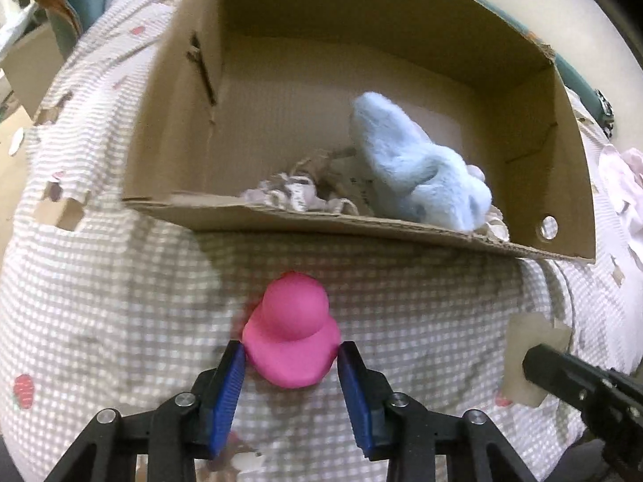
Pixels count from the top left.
Question: For a two-finger grasp, how wide is the pink toy located at (290, 335), in centimeters?
Answer: 4.2 cm.

Question: Nearer to camera: the pink toy located at (290, 335), or the cardboard box located at (263, 63)?
Answer: The pink toy.

